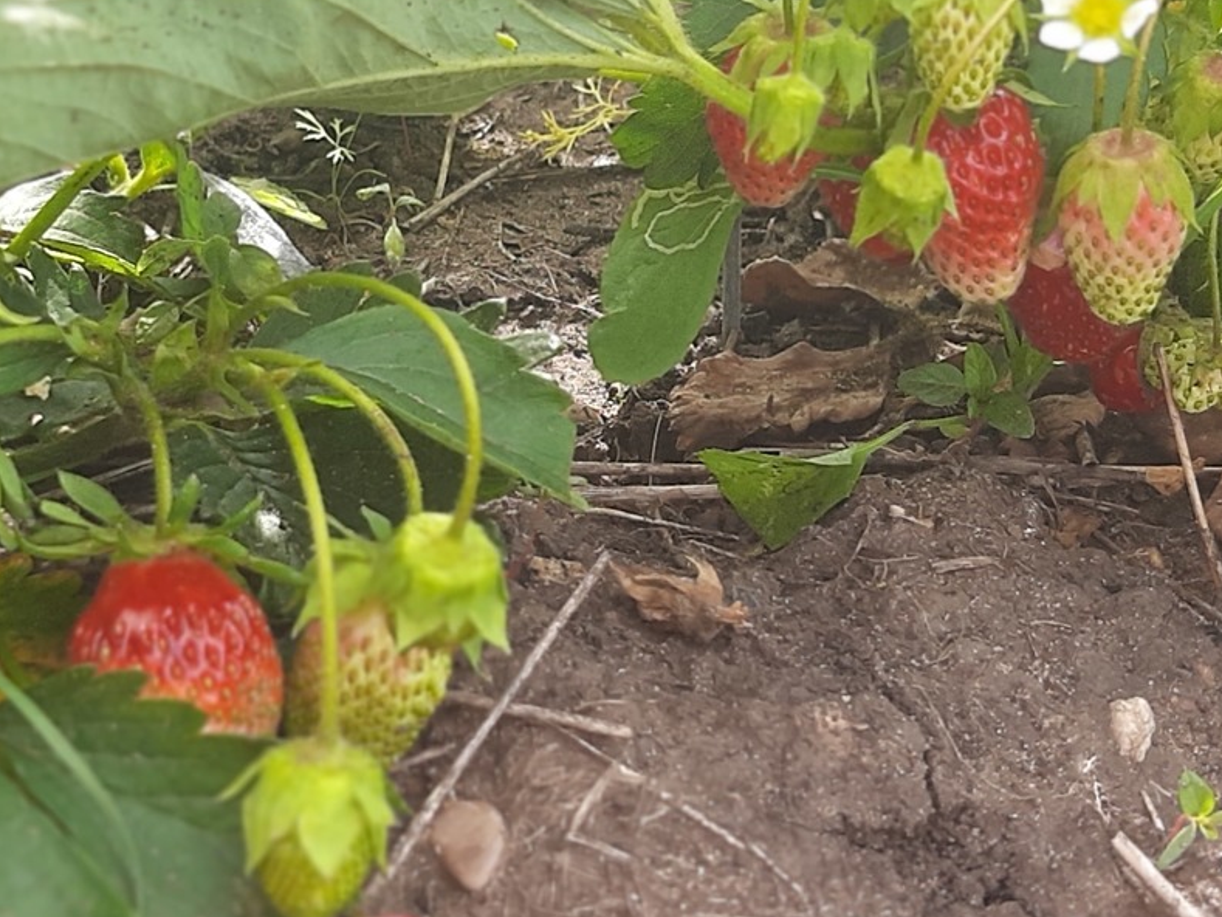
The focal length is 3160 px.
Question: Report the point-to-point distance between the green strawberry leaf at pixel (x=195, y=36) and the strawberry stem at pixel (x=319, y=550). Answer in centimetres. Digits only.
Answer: 7.4

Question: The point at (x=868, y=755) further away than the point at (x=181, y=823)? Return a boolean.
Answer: true

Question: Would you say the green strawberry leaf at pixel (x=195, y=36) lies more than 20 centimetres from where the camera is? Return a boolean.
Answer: true

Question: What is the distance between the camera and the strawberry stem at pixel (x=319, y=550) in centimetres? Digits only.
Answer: 38.9

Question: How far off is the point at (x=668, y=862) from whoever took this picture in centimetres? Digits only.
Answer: 43.9

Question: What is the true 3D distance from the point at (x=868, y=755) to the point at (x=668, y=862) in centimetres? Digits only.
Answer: 4.0

